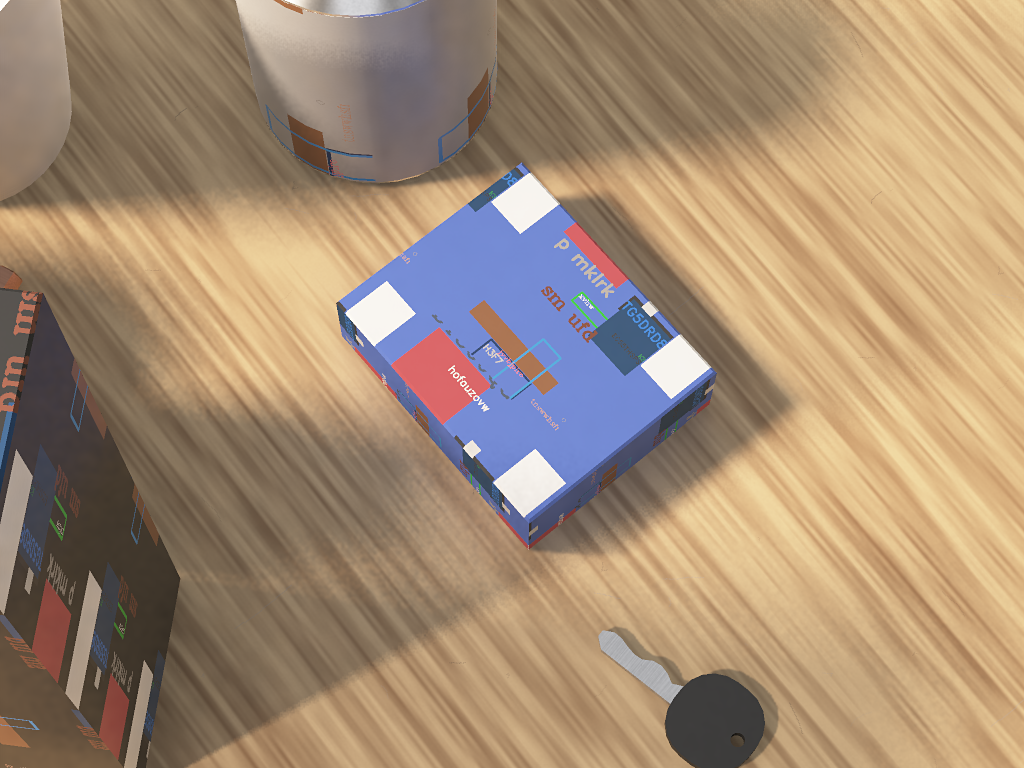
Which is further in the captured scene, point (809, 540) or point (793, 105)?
point (793, 105)

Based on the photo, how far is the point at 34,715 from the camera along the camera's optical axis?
0.56m

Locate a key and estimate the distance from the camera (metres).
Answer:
(697,709), 0.652 metres

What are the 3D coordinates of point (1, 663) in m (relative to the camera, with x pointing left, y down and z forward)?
(0.111, 0.061, 0.513)

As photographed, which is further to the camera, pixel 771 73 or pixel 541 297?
pixel 771 73

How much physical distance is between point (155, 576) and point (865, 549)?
201mm

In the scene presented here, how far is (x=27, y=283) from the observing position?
2.295 ft

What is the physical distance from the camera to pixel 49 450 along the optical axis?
1.610 feet

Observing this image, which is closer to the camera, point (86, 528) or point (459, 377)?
point (86, 528)

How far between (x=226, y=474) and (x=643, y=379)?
124 mm

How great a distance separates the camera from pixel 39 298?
1.537 feet

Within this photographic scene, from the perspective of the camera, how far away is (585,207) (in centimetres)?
70.9

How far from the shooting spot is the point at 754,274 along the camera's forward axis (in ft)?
2.30

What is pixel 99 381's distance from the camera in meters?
0.69

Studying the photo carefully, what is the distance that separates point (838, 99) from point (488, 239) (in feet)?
0.41

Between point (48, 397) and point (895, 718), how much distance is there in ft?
0.92

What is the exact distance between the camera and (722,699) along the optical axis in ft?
2.14

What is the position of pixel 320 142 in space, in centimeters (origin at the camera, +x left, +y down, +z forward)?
(5.6, -7.0, 68.7)
